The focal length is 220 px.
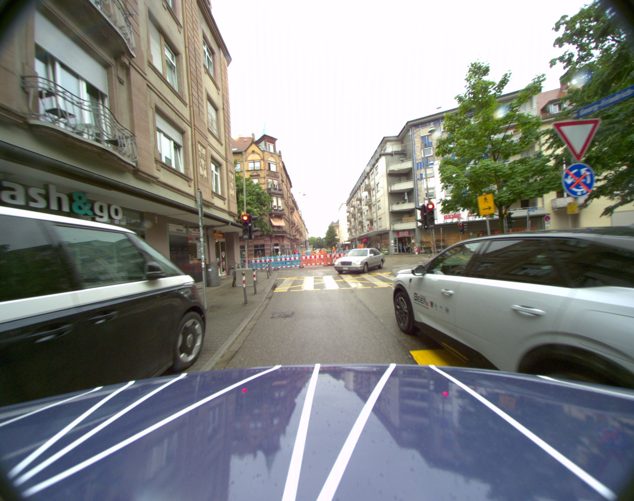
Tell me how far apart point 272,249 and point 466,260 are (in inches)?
1223

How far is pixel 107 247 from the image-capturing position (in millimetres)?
2127

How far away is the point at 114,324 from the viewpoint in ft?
6.32

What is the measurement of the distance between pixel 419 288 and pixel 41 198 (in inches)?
270

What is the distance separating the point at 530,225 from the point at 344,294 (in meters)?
29.0

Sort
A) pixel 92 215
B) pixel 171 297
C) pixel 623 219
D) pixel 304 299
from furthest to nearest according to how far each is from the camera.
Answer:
pixel 623 219
pixel 304 299
pixel 92 215
pixel 171 297

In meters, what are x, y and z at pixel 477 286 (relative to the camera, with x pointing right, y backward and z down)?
(1.60, -2.23, 0.34)

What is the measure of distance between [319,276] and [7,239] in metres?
12.4

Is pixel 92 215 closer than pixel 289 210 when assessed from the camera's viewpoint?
Yes

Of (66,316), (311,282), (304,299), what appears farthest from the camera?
(311,282)

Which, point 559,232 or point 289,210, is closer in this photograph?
point 559,232

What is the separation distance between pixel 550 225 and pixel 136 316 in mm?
35242

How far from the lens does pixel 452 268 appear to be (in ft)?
9.23

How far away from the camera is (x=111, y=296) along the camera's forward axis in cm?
213

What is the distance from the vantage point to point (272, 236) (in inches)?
1466

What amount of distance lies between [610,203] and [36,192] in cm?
1695

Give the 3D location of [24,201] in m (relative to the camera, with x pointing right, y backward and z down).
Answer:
(-5.12, -3.87, -0.90)

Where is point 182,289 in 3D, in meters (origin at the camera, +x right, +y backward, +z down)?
(-1.93, -3.15, 0.52)

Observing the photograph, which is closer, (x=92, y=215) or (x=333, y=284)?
(x=92, y=215)

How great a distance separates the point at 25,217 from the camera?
4502 millimetres

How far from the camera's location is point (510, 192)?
26.4ft

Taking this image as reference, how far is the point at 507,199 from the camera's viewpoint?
8.11 metres

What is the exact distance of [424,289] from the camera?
3.13 meters
